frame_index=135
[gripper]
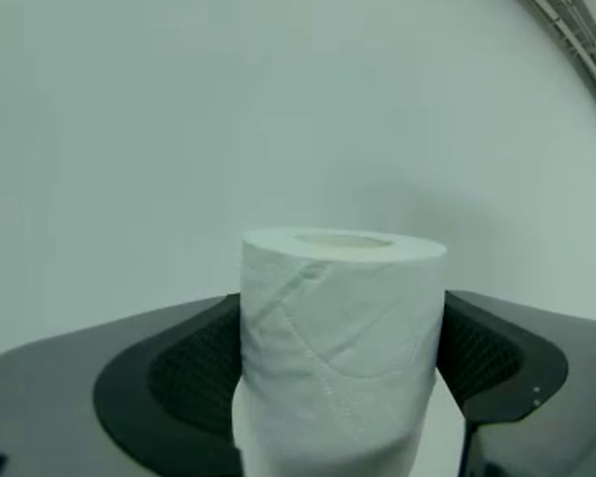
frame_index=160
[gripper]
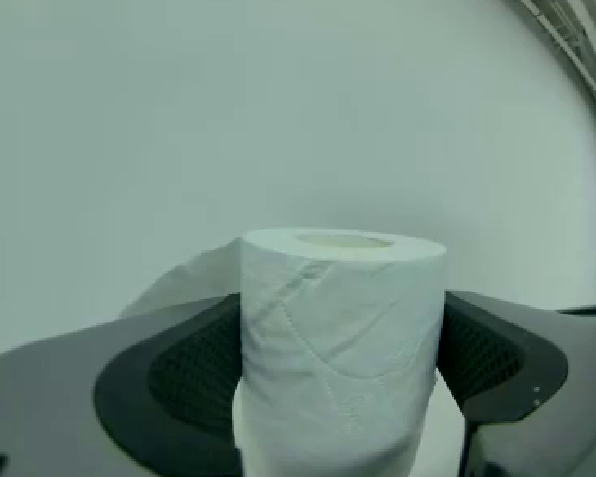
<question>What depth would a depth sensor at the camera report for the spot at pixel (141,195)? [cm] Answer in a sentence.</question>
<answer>The scene depth at the spot at pixel (141,195) is 35.0 centimetres.</answer>
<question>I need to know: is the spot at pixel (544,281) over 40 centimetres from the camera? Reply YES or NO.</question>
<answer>YES</answer>
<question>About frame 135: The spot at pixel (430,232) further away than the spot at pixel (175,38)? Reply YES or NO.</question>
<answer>YES</answer>
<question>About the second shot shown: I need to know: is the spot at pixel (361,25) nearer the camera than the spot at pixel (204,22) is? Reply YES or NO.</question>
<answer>NO</answer>
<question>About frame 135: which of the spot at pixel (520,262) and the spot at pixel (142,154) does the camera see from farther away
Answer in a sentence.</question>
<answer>Of the pair the spot at pixel (520,262) and the spot at pixel (142,154), the one farther out is the spot at pixel (520,262).</answer>
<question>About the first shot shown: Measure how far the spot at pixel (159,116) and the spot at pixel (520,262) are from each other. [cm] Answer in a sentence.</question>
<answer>Between the spot at pixel (159,116) and the spot at pixel (520,262), the distance is 82.7 centimetres.</answer>
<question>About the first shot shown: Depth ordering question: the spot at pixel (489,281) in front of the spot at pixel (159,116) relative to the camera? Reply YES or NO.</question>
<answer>NO</answer>
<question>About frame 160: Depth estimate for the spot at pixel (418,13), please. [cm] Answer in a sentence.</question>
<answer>The photo places the spot at pixel (418,13) at a depth of 47.0 centimetres.</answer>
